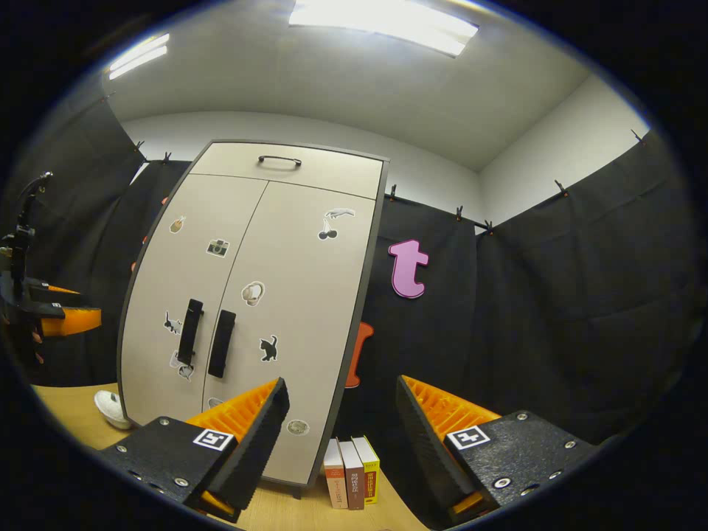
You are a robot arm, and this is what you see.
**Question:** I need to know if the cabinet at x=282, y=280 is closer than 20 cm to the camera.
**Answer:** No.

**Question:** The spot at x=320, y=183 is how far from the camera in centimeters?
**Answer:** Approx. 52.8 cm.

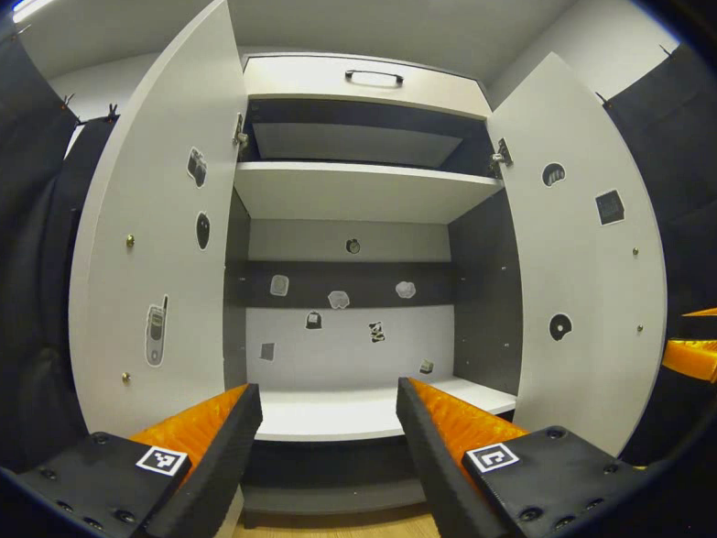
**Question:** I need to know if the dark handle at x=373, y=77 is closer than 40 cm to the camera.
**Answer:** Yes.

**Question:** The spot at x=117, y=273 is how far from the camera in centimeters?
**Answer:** Approx. 8.1 cm.

